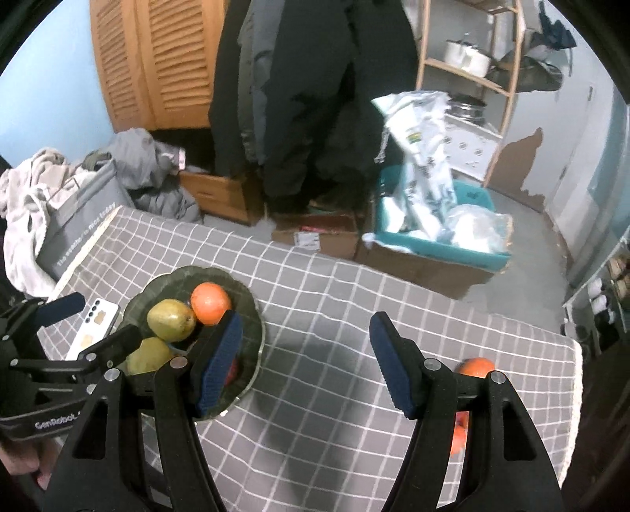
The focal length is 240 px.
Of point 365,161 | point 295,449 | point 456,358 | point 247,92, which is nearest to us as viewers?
point 295,449

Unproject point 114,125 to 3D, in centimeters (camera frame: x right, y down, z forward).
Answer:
(-91.9, -62.4, 77.1)

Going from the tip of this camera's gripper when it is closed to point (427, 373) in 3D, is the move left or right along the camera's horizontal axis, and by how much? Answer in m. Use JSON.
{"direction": "right", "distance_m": 0.040}

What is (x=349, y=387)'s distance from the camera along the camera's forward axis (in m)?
0.276

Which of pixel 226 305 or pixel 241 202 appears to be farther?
pixel 241 202

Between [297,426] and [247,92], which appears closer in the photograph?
[297,426]

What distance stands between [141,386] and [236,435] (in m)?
0.249

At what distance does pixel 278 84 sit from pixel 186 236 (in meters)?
0.362

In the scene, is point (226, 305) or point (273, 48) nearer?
point (226, 305)

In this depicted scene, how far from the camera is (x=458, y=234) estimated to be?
0.485 metres

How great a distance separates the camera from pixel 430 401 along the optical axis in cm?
5.5

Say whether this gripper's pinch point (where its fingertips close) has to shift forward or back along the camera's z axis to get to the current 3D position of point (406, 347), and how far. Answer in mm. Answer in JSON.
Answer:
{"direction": "back", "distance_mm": 46}

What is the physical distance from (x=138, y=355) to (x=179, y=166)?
33.56 inches

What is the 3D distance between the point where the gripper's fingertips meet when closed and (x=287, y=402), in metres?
0.188

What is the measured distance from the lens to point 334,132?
22.14 inches

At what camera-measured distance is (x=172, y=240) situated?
17.21 inches

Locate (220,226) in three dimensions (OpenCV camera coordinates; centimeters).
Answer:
(-35.6, -11.9, 97.6)

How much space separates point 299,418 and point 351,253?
57.6cm

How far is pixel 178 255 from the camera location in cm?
42.2

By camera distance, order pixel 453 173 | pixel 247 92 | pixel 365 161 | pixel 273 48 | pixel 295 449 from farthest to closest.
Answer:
1. pixel 453 173
2. pixel 365 161
3. pixel 247 92
4. pixel 273 48
5. pixel 295 449

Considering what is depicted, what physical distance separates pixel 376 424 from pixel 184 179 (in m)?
1.025

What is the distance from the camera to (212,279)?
350 mm

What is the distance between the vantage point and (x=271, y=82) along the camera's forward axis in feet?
1.364

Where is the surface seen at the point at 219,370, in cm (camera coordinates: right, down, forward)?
(-3.3, 4.4, 8.2)

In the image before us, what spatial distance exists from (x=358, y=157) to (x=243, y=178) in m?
0.428

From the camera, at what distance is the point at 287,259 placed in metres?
0.396

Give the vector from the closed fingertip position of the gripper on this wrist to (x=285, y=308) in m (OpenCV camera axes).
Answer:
(-0.030, 0.043, 0.226)
